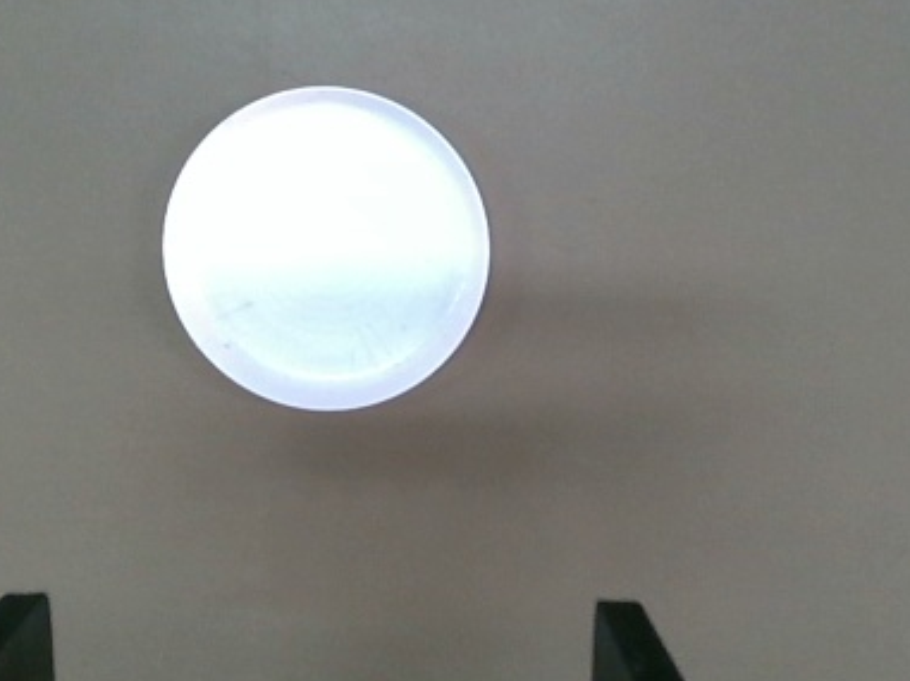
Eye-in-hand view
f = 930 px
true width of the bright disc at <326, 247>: 7 in.
